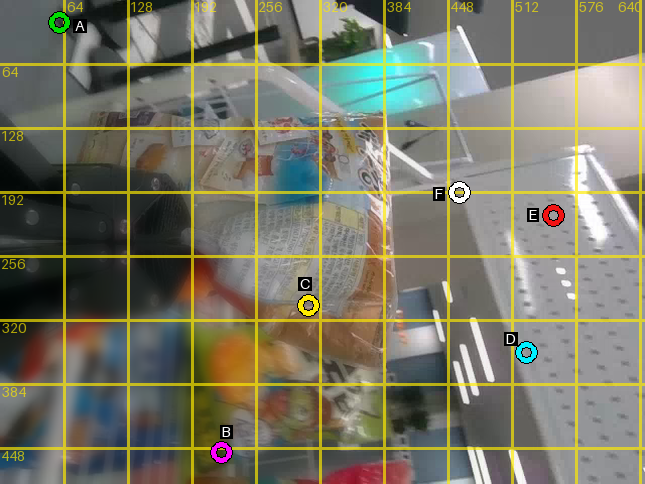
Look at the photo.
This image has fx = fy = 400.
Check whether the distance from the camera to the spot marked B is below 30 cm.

No

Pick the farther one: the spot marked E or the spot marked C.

The spot marked E

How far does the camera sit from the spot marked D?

Around 43.0 cm

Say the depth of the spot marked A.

Around 163.6 cm

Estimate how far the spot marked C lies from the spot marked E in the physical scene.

Around 45.1 cm

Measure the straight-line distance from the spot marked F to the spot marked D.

Around 22.0 cm

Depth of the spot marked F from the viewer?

Around 53.9 cm

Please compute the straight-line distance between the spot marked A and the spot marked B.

Around 196.2 cm

